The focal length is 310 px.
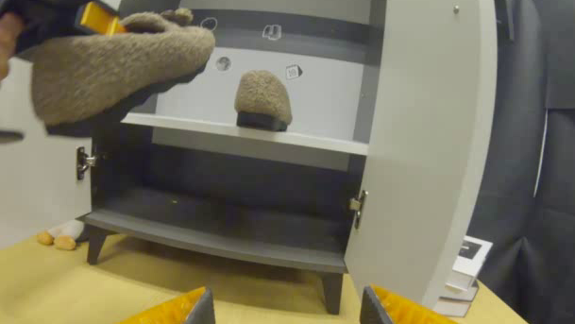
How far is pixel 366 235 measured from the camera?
35.5 centimetres

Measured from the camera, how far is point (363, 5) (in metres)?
0.629

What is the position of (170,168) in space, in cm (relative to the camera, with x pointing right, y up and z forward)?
(-29.3, -1.7, 71.9)

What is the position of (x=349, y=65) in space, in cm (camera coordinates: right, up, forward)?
(14.3, 25.2, 65.5)

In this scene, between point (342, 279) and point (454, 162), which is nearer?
point (454, 162)

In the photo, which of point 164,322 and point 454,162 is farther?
point 454,162

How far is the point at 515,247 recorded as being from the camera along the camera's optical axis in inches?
34.29

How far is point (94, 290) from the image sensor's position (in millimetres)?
396

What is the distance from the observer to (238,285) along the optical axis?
0.503 meters

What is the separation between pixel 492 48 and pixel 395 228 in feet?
0.651

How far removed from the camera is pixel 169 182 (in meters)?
0.722

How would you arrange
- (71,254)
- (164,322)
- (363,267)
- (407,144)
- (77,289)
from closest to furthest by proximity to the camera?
(164,322) < (407,144) < (363,267) < (77,289) < (71,254)

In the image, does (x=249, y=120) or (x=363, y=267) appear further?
(x=249, y=120)

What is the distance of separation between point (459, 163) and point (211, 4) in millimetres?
726

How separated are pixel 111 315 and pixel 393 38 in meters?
0.604

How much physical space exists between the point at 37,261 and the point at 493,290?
1.468 meters

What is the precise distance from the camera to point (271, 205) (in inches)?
27.26

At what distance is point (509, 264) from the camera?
87.9 centimetres

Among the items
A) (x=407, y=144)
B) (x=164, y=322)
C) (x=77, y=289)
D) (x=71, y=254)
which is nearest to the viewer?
(x=164, y=322)

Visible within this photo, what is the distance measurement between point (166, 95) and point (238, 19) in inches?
10.89

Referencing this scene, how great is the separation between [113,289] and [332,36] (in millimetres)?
745

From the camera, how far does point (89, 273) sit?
0.439 meters

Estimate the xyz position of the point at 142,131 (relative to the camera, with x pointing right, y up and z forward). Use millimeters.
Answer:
(-338, 83, 644)
